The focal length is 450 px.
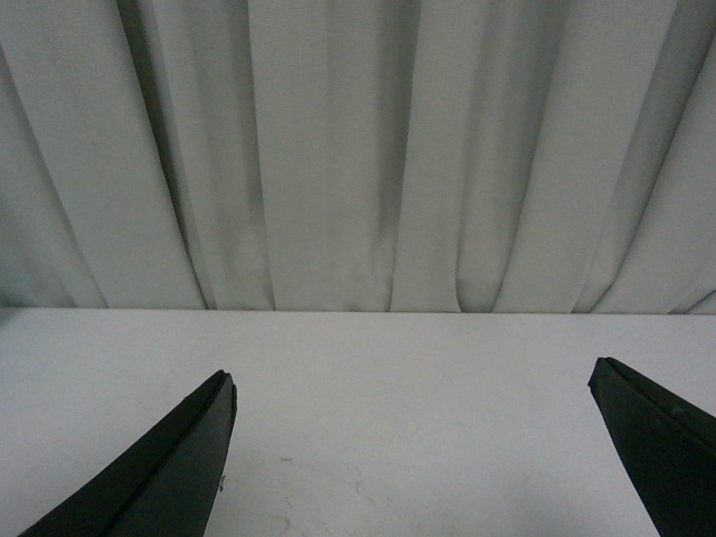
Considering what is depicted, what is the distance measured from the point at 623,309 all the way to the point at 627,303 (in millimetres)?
10

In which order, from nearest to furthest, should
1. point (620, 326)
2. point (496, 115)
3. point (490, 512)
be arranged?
point (490, 512) → point (496, 115) → point (620, 326)

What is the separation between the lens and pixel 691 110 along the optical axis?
1.321ft

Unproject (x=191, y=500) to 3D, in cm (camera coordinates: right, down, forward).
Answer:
(-3.0, 4.1, 8.0)

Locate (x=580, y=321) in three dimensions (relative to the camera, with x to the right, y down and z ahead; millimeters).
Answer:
(275, 59, 550)

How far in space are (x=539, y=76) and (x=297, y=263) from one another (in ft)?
1.02

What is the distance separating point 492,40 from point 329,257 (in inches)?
10.60

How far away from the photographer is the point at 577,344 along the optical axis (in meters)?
0.52

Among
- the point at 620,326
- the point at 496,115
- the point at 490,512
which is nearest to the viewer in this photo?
the point at 490,512

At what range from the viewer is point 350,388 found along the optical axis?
1.502 ft

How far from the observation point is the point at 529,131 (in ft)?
1.42

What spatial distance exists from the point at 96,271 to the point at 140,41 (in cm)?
27.1

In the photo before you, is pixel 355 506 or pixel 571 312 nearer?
pixel 355 506

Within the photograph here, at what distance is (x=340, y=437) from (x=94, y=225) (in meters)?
0.35

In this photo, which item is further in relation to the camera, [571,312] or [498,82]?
[571,312]

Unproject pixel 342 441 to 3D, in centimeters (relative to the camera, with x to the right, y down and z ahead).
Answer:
(-1.4, 15.1, 40.0)

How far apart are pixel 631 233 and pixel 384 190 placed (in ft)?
0.92

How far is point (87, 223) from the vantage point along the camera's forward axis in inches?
19.07

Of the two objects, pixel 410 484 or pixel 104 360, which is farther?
pixel 104 360

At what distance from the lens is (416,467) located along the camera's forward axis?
377 millimetres

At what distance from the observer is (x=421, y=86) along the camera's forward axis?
15.57 inches

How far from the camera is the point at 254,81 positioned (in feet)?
1.27

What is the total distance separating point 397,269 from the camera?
20.42 inches
